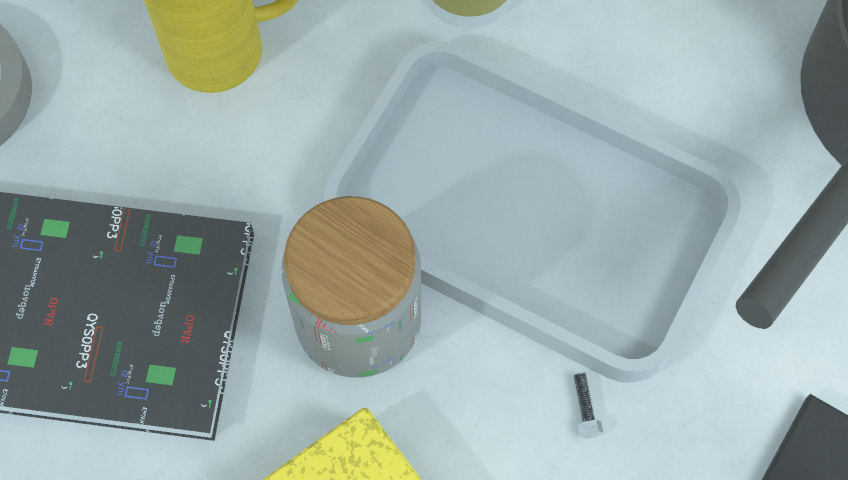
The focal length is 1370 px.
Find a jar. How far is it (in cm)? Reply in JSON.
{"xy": [353, 286], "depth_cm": 73.5}
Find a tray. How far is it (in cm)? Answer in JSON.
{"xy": [542, 208], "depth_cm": 86.9}
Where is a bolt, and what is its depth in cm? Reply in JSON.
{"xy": [586, 409], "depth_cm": 81.3}
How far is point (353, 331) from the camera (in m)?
0.74
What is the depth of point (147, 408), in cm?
80.3
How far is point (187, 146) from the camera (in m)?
0.89
